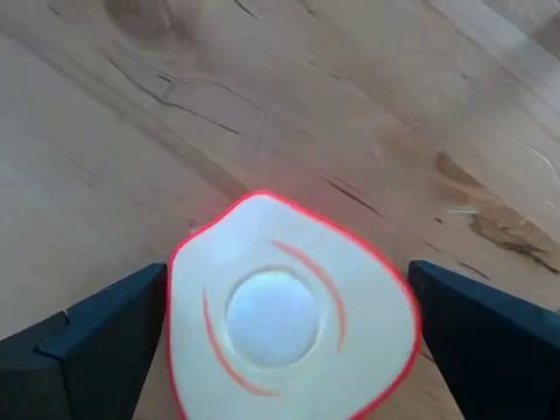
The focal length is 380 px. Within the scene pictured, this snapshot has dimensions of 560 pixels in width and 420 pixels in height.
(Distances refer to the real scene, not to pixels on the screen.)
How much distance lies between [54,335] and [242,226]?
4.8 cm

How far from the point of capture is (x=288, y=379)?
9.3cm

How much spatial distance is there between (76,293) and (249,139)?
0.067m

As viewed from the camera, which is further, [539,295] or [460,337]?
[539,295]

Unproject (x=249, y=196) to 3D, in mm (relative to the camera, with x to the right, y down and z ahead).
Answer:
(-9, -4, 109)

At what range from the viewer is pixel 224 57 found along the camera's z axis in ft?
0.362

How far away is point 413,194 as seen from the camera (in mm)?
112

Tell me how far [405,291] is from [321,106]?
5.7cm

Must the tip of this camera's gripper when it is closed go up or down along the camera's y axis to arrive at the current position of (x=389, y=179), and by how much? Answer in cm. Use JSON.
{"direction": "up", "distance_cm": 2.7}

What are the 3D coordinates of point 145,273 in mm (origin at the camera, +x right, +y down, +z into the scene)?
(-33, 16, 92)

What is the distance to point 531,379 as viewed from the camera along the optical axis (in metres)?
0.068

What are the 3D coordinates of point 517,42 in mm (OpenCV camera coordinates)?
(70, -50, 116)

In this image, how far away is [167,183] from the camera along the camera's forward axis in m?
0.108

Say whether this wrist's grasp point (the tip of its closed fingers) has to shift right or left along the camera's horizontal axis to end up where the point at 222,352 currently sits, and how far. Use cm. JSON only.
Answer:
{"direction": "left", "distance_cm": 1.9}

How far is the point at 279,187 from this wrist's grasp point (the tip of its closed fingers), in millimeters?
25

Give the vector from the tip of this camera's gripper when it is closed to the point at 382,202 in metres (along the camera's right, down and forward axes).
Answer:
(0.025, -0.021, 0.002)

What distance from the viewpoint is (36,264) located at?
10.5 centimetres

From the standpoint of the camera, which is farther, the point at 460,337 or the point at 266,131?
the point at 266,131

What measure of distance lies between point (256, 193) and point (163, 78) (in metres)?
0.043

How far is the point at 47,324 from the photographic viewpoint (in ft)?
0.214

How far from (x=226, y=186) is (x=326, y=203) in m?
0.029

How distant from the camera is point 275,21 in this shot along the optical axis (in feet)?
0.367

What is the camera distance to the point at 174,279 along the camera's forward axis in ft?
0.310

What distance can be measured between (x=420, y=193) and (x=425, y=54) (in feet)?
0.135

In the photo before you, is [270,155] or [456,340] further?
[270,155]
